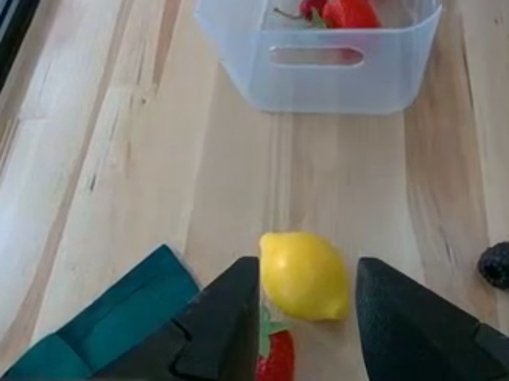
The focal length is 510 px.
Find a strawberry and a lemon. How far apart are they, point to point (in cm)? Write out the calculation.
Strawberry: pixel (276, 347), depth ≈ 26.2 cm
Lemon: pixel (304, 274), depth ≈ 26.0 cm
Offset across the image ≈ 4.1 cm
Depth offset = 26.2 - 26.0 = 0.2 cm
Total distance = sqrt(offset across the image^2 + depth offset^2) = sqrt(4.1^2 + 0.2^2) = 4.1 cm
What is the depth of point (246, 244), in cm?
30.9
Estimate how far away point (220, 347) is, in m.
0.066
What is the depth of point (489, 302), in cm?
26.8
